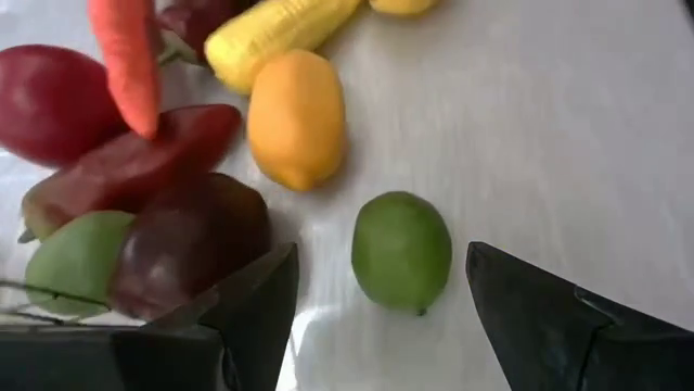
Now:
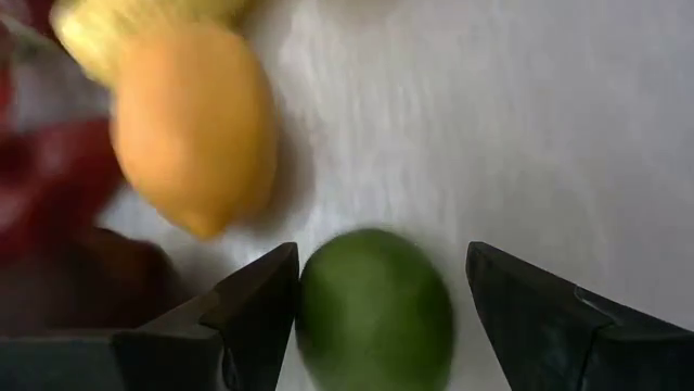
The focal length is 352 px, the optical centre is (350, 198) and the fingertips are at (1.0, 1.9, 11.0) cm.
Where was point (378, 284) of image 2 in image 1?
[405, 222]
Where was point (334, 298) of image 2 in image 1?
[373, 231]
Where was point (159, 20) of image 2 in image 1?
[275, 46]
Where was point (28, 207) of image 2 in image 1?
[169, 159]
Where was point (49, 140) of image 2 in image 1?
[192, 115]
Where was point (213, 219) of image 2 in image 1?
[305, 174]
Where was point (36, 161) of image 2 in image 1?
[180, 129]
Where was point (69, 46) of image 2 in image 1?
[213, 56]
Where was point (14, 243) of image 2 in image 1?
[157, 181]
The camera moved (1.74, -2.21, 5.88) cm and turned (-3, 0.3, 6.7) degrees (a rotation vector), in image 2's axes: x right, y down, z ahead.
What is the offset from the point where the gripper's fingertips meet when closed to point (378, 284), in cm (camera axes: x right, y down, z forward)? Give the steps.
In image 1: (405, 222)
Lens distortion: small
Without the rotation = (405, 222) rotated by (3, -0.3, -6.7) degrees = (404, 197)
Disparity in y = 197 - 284 = -87 px
Pixels from centre = 197 - 198 = -1 px
Depth = (focal length × move down - pixels from centre × move ahead) / disparity = (352 × (-2.21) - (-1) × 5.88) / (-87) = (-777.92 - (-5.88)) / (-87) = -772.04 / (-87) = 8.9 cm
Right of the camera = (x - centre x) × depth / focal length = (378 - 350) × 8.9 / 352 = 0.7 cm
Down from the camera = (y - centre y) × depth / focal length = (284 - 198) × 8.9 / 352 = 2.2 cm
Offset = (right, down, depth) - fingertips = (0.7, 2.2, 8.9) - (1.0, 1.9, 11.0) = (-0.3, 0.3, -2.1) cm
If I closed now, would that point be between the fingertips? yes
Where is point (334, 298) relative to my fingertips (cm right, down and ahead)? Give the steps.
In image 1: (373, 231)
Lens distortion: small
Without the rotation = (373, 231) rotated by (3, -0.3, -6.7) degrees = (374, 210)
Disparity in y = 210 - 298 = -88 px
Pixels from centre = 210 - 198 = 12 px
Depth = (focal length × move down - pixels from centre × move ahead) / disparity = (352 × (-2.21) - 12 × 5.88) / (-88) = (-777.92 - 70.56) / (-88) = -848.48 / (-88) = 9.6 cm
Right of the camera = (x - centre x) × depth / focal length = (334 - 350) × 9.6 / 352 = -0.4 cm
Down from the camera = (y - centre y) × depth / focal length = (298 - 198) × 9.6 / 352 = 2.7 cm
Offset = (right, down, depth) - fingertips = (-0.4, 2.7, 9.6) - (1.0, 1.9, 11.0) = (-1.4, 0.8, -1.4) cm
If I closed now, would that point be between the fingertips? yes
